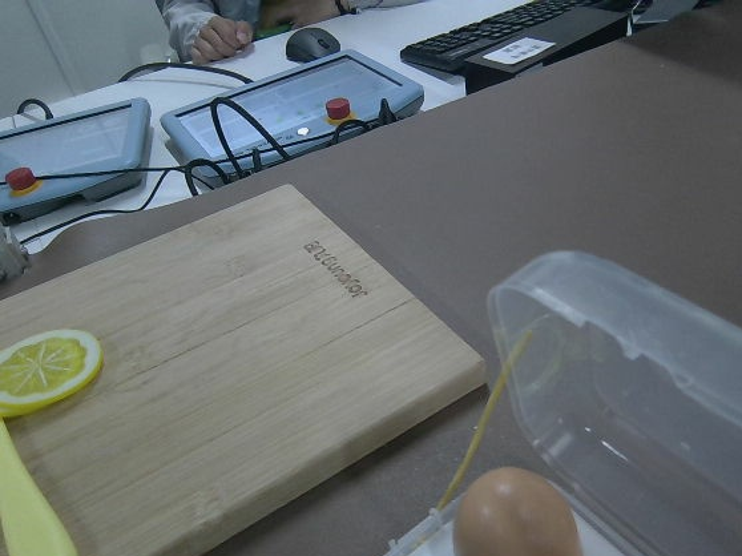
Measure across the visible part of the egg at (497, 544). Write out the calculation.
Real span ~ 4.0 cm
Edges: (454, 553), (576, 529)
Span in the image = sqrt((576 - 454)**2 + (553 - 529)**2) = 124 px
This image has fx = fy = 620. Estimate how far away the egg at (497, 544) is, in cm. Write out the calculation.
Depth = focal length * real span / span in the image = 620 * 4.0 / 124 = 20.0 cm
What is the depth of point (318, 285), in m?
0.36
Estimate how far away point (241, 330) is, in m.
0.34
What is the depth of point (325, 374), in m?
0.31
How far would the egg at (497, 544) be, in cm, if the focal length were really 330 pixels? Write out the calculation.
Depth = focal length * real span / span in the image = 330 * 4.0 / 124 = 10.6 cm
